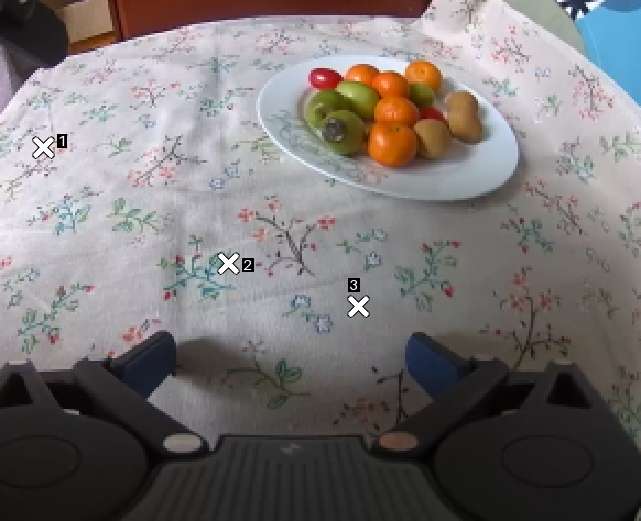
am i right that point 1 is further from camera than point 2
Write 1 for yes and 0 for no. 1
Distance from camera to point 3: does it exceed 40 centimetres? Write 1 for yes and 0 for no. 0
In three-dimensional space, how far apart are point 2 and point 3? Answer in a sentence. The distance from point 2 to point 3 is 7.0 centimetres.
